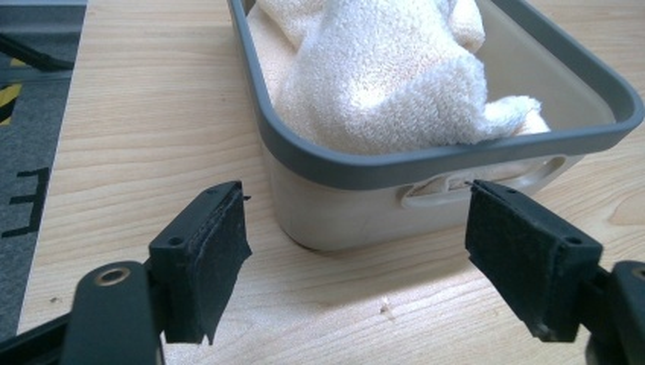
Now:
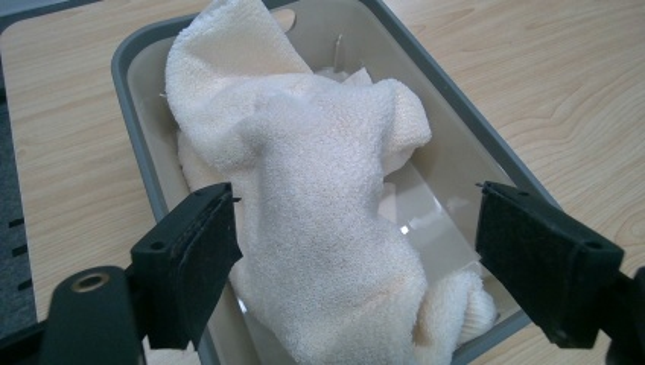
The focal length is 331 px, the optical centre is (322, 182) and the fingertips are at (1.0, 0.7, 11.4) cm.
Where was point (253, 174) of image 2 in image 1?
[319, 15]
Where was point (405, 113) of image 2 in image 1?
[463, 6]
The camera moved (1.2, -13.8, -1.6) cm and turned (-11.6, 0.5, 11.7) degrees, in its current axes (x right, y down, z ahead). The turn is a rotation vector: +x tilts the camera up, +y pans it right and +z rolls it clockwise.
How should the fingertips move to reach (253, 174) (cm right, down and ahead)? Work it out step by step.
Same point in image 1: (319, 15)
Lens distortion: small
With the camera's turn undone = (319, 15) rotated by (11.6, -0.5, -11.7) degrees = (270, -74)
Disparity in y = -74 - 174 = -248 px
Pixels from centre = -74 - 182 = -256 px
Depth = (focal length · move down - pixels from centre · move ahead) / disparity = (331 · (-13.8) - (-256) · (-1.6)) / (-248) = (-4567.8 - 409.6) / (-248) = -4977.4 / (-248) = 20.1 cm
Right of the camera = (x - centre x) · depth / focal length = (253 - 322) · 20.1 / 331 = -4.2 cm
Down from the camera = (y - centre y) · depth / focal length = (174 - 182) · 20.1 / 331 = -0.5 cm
From the fingertips = (right, down, depth) - fingertips = (-4.2, -0.5, 20.1) - (1.0, 0.7, 11.4) = (-5.2, -1.2, 8.7) cm
If I closed now, would that point be between the fingertips? no
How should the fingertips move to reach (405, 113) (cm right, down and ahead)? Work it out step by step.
Same point in image 1: (463, 6)
Lens distortion: small
With the camera's turn undone = (463, 6) rotated by (11.6, -0.5, -11.7) degrees = (429, -121)
Disparity in y = -121 - 113 = -234 px
Pixels from centre = -121 - 182 = -303 px
Depth = (focal length · move down - pixels from centre · move ahead) / disparity = (331 · (-13.8) - (-303) · (-1.6)) / (-234) = (-4567.8 - 484.8) / (-234) = -5052.6 / (-234) = 21.6 cm
Right of the camera = (x - centre x) · depth / focal length = (405 - 322) · 21.6 / 331 = 5.4 cm
Down from the camera = (y - centre y) · depth / focal length = (113 - 182) · 21.6 / 331 = -4.5 cm
From the fingertips = (right, down, depth) - fingertips = (5.4, -4.5, 21.6) - (1.0, 0.7, 11.4) = (4.4, -5.2, 10.2) cm
If I closed now, would that point be between the fingertips? no
